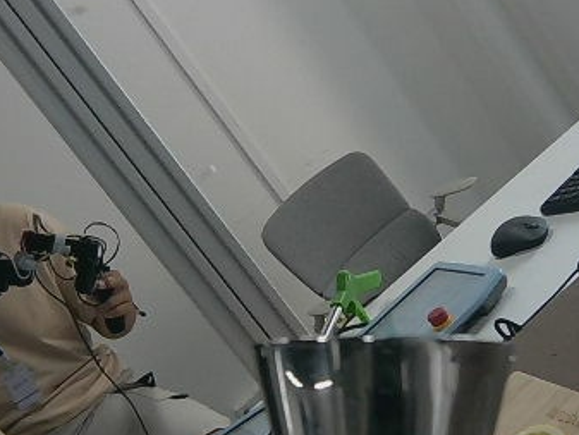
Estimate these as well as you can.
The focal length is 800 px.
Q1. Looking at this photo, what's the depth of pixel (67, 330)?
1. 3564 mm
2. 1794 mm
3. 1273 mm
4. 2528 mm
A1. 2. 1794 mm

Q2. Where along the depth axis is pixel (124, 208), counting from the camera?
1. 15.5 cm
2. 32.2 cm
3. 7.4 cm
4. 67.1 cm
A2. 4. 67.1 cm

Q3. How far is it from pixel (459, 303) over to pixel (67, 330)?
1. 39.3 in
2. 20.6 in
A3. 1. 39.3 in

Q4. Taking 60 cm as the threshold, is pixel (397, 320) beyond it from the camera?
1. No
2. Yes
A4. 2. Yes

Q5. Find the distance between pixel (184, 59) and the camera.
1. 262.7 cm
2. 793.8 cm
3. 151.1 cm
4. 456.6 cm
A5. 1. 262.7 cm

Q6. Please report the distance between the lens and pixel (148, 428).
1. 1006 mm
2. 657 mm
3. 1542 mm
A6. 3. 1542 mm

